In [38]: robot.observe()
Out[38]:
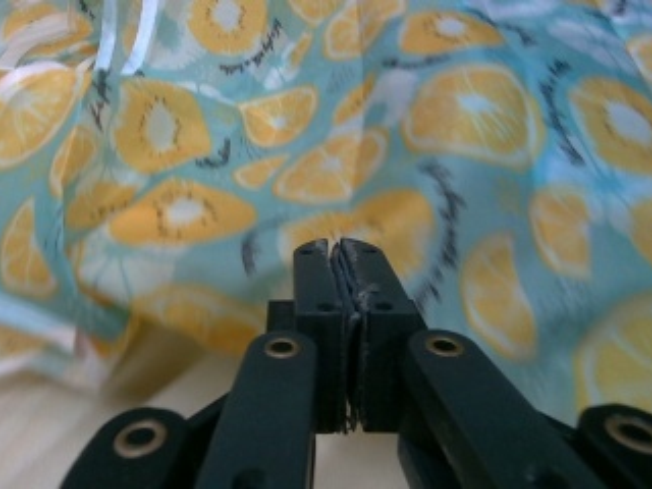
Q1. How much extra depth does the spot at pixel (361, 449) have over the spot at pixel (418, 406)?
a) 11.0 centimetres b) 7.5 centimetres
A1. b

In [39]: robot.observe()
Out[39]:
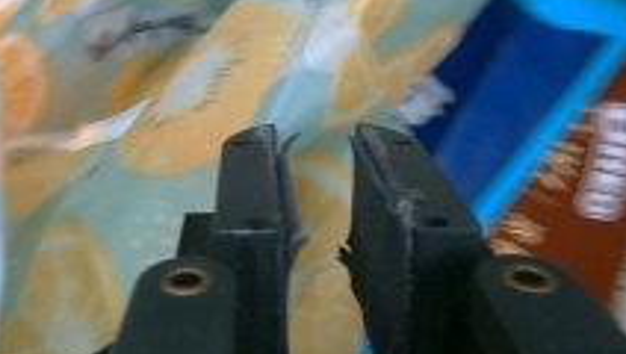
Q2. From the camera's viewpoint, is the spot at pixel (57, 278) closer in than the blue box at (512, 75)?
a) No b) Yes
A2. b

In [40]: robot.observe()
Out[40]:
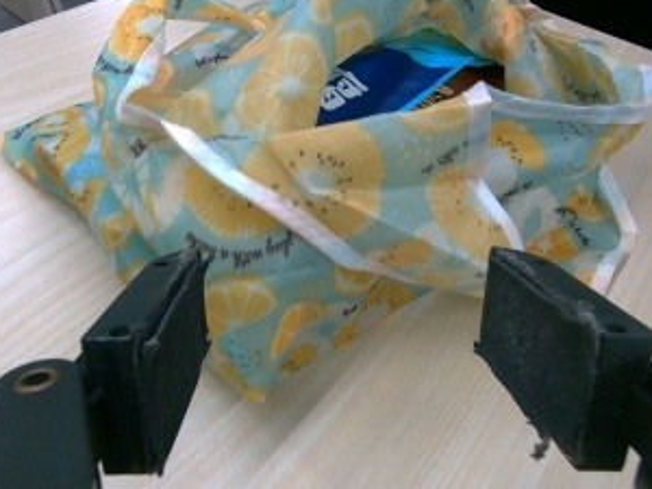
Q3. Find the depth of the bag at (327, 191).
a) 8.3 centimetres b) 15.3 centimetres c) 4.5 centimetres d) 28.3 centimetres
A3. b

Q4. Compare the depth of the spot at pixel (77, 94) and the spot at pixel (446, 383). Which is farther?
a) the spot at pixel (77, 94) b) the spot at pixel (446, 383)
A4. a

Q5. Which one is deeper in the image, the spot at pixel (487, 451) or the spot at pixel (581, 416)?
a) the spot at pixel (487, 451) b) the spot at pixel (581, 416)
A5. a

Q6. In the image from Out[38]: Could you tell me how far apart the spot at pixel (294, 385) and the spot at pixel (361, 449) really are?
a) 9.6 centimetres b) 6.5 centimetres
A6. a

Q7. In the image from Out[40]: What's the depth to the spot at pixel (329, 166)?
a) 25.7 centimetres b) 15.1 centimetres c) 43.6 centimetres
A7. b

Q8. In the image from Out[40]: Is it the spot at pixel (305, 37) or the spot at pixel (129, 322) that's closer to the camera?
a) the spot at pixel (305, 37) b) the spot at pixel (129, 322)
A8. b

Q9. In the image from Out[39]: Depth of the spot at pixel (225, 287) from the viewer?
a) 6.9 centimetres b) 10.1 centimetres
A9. a

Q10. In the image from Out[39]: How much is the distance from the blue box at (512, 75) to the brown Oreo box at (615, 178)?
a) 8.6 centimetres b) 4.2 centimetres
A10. b

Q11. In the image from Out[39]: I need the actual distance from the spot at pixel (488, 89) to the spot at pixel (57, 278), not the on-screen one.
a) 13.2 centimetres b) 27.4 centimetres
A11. a

